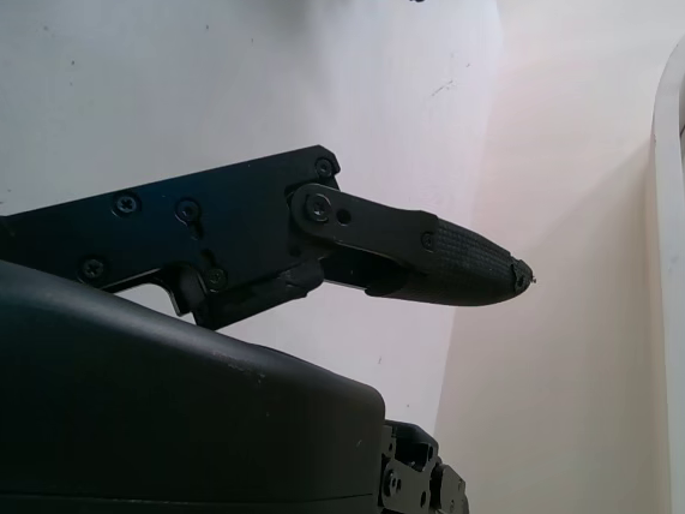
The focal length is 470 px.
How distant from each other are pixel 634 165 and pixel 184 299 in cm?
58.7

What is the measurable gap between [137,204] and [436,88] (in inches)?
17.88

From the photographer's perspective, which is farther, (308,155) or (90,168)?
(90,168)

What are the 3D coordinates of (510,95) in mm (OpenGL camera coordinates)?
(223, 214, -625)

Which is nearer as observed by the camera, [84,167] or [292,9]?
[84,167]

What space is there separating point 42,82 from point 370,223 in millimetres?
155

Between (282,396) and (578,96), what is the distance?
2.096 feet

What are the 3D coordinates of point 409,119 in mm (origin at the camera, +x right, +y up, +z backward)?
(61, 125, -433)

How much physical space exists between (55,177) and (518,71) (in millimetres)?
610

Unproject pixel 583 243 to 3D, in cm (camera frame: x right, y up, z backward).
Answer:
(27.1, 1.5, -52.2)

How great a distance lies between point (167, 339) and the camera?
0.200 feet

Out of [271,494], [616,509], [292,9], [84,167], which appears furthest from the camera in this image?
[616,509]

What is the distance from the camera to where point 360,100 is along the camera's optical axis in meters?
0.364

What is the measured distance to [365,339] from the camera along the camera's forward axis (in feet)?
1.271

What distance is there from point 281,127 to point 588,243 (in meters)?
0.393

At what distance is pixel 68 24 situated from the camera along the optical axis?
0.184 metres

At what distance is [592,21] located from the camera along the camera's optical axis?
61.6 cm

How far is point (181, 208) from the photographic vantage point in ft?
0.261

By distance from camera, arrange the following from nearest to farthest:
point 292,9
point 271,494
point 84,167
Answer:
1. point 271,494
2. point 84,167
3. point 292,9

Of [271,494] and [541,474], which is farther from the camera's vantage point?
[541,474]

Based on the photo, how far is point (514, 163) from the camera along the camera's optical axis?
589 millimetres

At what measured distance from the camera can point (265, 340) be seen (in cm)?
28.5

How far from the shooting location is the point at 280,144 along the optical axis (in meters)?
0.288
